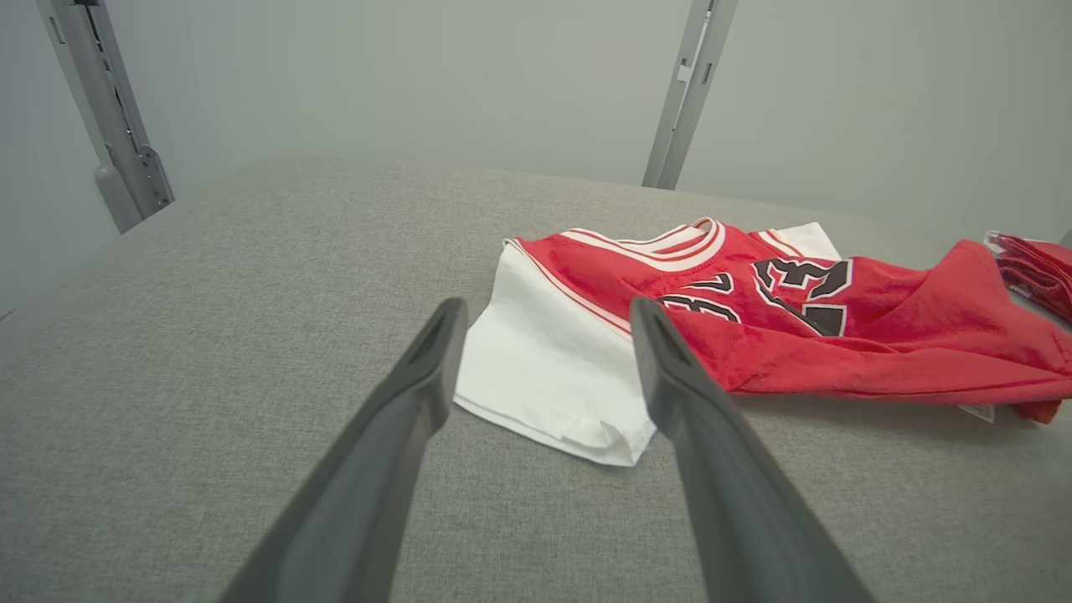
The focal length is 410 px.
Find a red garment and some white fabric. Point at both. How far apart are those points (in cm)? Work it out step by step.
Red garment: at (858, 327), depth ≈ 27.5 cm
White fabric: at (548, 379), depth ≈ 23.5 cm
Difference across the image ≈ 21.6 cm
Depth difference = 27.5 − 23.5 = 4.0 cm
Straight-line distance = √(difference across the image² + depth difference²) = √(21.6² + 4.0²) = 22.0 cm
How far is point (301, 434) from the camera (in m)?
0.20
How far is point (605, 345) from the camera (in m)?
0.24
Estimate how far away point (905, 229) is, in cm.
53.7
